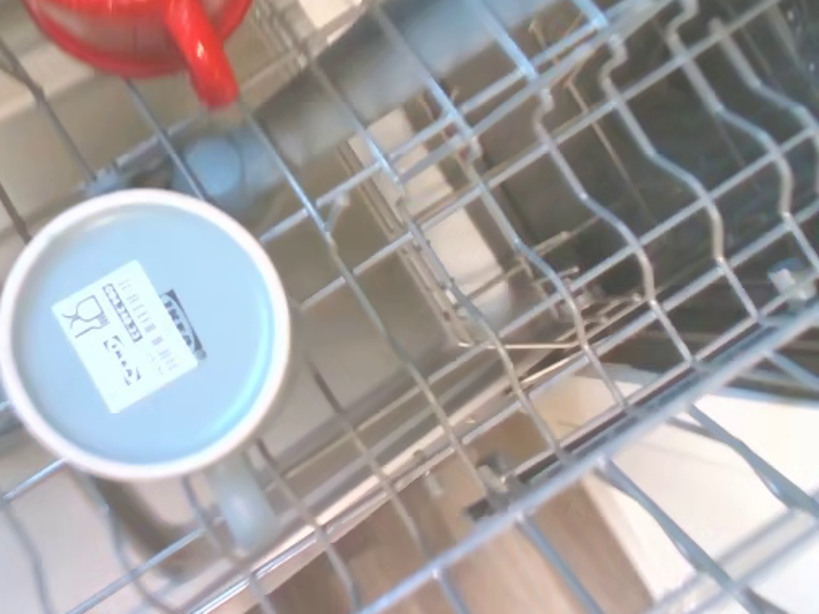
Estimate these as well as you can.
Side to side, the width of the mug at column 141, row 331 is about 8 cm.
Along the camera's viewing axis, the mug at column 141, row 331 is 25 cm out.
